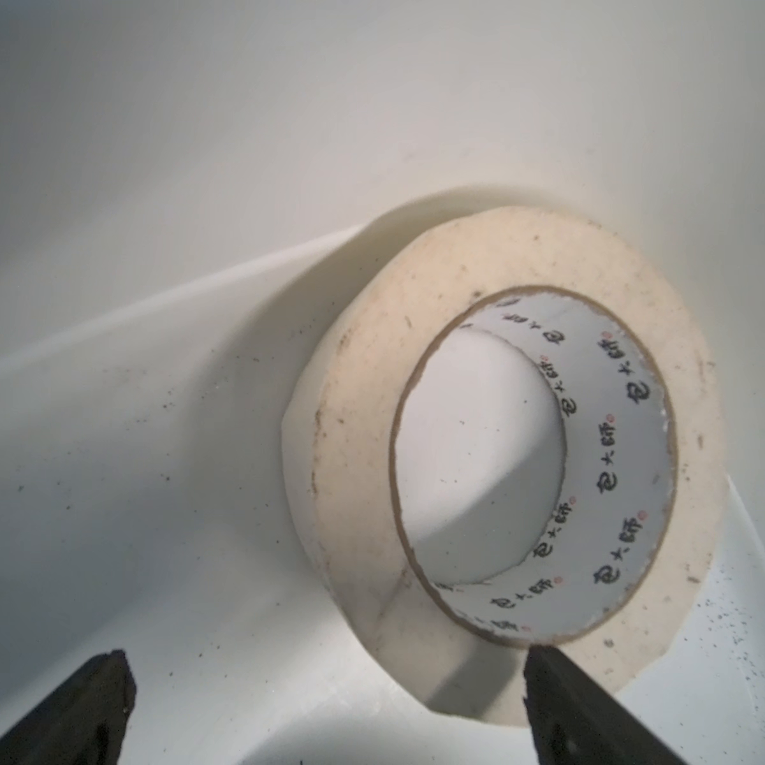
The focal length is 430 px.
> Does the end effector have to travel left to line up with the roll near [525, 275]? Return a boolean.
False
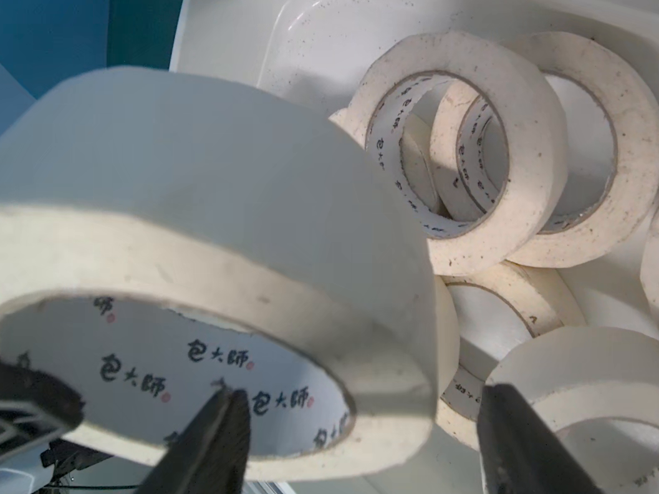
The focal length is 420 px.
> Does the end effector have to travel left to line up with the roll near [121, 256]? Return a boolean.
True
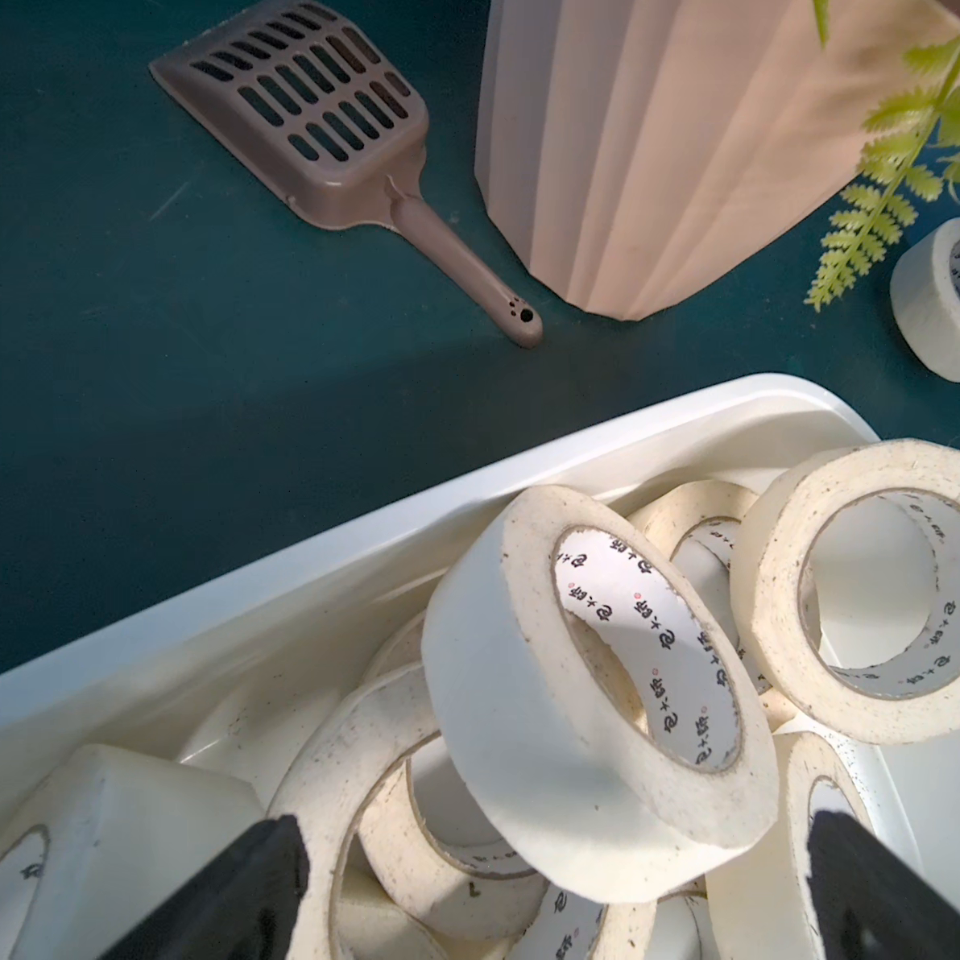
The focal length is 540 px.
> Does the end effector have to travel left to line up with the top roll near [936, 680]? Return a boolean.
False
